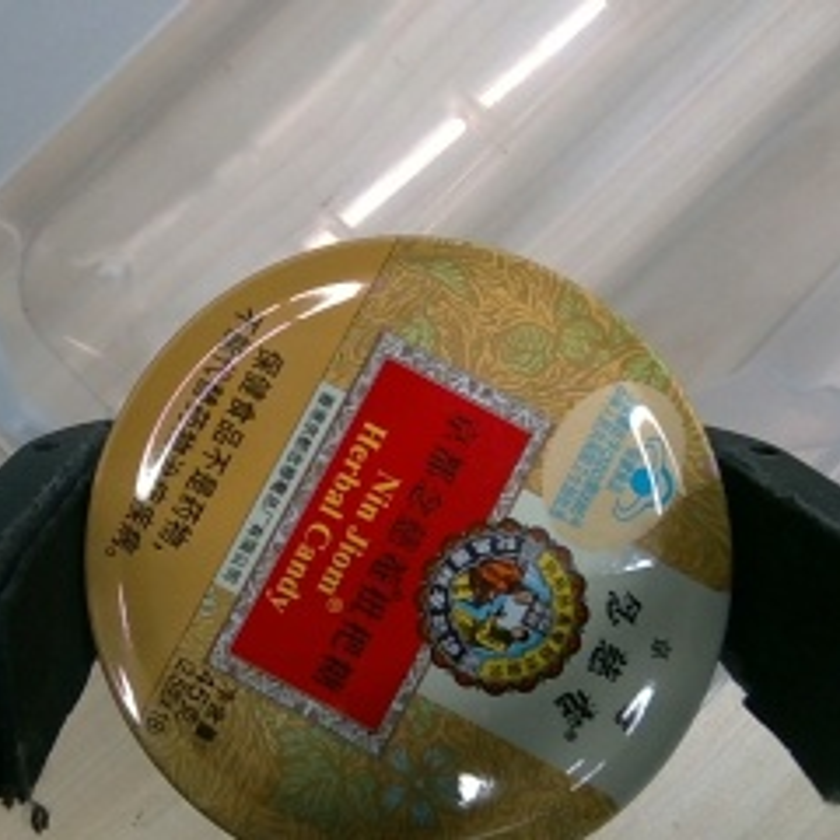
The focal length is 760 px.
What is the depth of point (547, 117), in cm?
22.1
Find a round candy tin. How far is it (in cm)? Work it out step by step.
Location: (411, 516)
Edge pixels: (89, 537), (726, 537)
Span in the image = 726 - 89 = 637 px
Actual span ≈ 6.7 cm
Distance = focal length × actual span / span in the image = 760 × 6.7 / 637 = 8.0 cm
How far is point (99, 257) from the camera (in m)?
0.22
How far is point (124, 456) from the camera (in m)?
0.08
